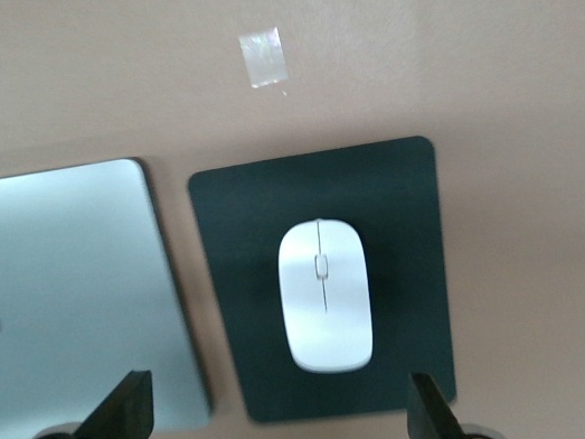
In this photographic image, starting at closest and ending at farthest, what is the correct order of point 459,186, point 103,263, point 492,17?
point 492,17, point 459,186, point 103,263

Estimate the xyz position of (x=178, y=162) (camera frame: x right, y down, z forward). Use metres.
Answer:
(-0.075, -0.037, 0.290)

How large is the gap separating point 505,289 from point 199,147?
0.230 m

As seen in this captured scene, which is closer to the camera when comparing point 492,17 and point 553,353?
point 492,17

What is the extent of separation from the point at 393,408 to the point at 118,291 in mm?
224

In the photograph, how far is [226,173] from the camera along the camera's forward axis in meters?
0.289

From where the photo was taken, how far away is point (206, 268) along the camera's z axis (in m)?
0.312

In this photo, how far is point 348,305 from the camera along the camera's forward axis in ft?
0.950

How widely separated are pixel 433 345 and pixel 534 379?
8.2 cm

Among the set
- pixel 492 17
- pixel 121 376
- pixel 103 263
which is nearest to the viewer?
pixel 492 17

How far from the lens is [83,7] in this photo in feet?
0.873

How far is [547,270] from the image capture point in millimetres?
289

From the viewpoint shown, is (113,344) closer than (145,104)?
No

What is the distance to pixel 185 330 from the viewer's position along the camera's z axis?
0.316 meters

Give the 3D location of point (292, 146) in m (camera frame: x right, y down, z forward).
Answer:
(0.000, -0.047, 0.280)

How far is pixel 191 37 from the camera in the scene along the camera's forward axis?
26.6 centimetres

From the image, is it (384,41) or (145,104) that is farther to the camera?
(145,104)

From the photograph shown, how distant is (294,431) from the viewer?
1.141 feet

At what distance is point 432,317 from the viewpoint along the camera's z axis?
1.006ft

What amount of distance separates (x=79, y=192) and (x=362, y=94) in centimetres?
19.5

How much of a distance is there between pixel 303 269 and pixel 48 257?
0.586 feet

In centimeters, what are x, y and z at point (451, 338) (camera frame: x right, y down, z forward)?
(11.6, 8.7, 31.0)

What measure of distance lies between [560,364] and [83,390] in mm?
361
